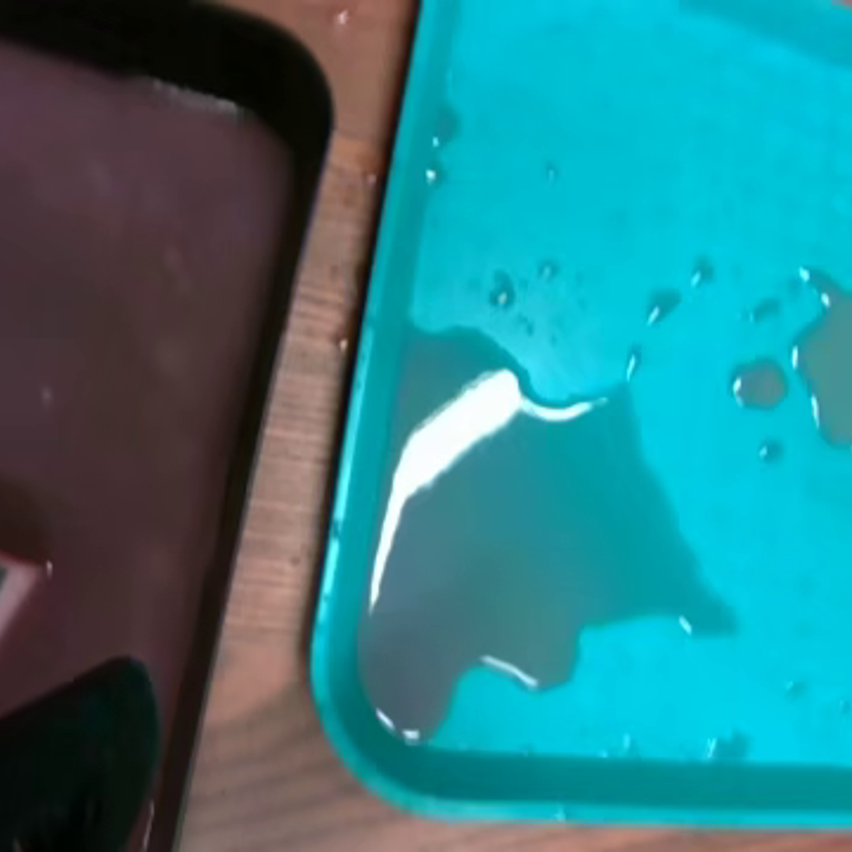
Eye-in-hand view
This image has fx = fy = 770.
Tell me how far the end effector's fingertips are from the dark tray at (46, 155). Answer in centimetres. about 20.9 cm
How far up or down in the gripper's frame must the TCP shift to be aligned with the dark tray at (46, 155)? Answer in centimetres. up 4.7 cm
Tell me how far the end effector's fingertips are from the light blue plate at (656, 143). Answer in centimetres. about 23.3 cm
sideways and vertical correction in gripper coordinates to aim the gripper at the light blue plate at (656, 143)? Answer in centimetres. right 4.6 cm; up 4.3 cm
